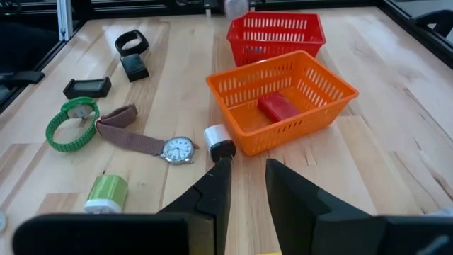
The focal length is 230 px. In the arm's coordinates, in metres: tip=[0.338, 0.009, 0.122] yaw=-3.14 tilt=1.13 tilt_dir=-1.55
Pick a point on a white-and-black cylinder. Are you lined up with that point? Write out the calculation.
White-and-black cylinder: at (218, 142)
Going straight down, the gripper lands: below the picture
Error right in the picture ≈ -0.024 m
Error up in the picture ≈ 0.106 m
Picture right, in the arm's axes = (cos(yaw), sin(yaw)) = (cos(-3.14), sin(-3.14)) = (-1.000, -0.002)
Picture up, in the arm's axes = (-sin(yaw), cos(yaw)) = (0.002, -1.000)
Move = error right · picture right + error up · picture up = -0.024 · (-1.000, -0.002) + 0.106 · (0.002, -1.000) = (0.024, -0.106) m
Goal = tip + move = (0.338, 0.009) + (0.024, -0.106) = (0.362, -0.097) m
Length of the move = √(0.024² + (-0.106)²) = 0.109 m
Lined up (within 0.02 m)? 0.109 ≥ 0.02, so no
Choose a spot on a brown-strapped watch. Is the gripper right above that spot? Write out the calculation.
Brown-strapped watch: at (152, 142)
Going straight down, the gripper lands: below the picture
Error right in the picture ≈ -0.112 m
Error up in the picture ≈ 0.130 m
Picture right, in the arm's axes = (cos(yaw), sin(yaw)) = (cos(-3.14), sin(-3.14)) = (-1.000, -0.002)
Picture up, in the arm's axes = (-sin(yaw), cos(yaw)) = (0.002, -1.000)
Move = error right · picture right + error up · picture up = -0.112 · (-1.000, -0.002) + 0.130 · (0.002, -1.000) = (0.112, -0.130) m
Goal = tip + move = (0.338, 0.009) + (0.112, -0.130) = (0.450, -0.121) m
Length of the move = √(0.112² + (-0.130)²) = 0.172 m
Lined up (within 0.02 m)? 0.172 ≥ 0.02, so no
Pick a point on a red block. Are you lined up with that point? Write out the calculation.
Red block: at (279, 108)
Going straight down, the gripper lands: below the picture
Error right in the picture ≈ 0.056 m
Error up in the picture ≈ 0.172 m
Picture right, in the arm's axes = (cos(yaw), sin(yaw)) = (cos(-3.14), sin(-3.14)) = (-1.000, -0.002)
Picture up, in the arm's axes = (-sin(yaw), cos(yaw)) = (0.002, -1.000)
Move = error right · picture right + error up · picture up = 0.056 · (-1.000, -0.002) + 0.172 · (0.002, -1.000) = (-0.056, -0.172) m
Goal = tip + move = (0.338, 0.009) + (-0.056, -0.172) = (0.282, -0.163) m
Length of the move = √((-0.056)² + (-0.172)²) = 0.181 m
Lined up (within 0.02 m)? 0.181 ≥ 0.02, so no
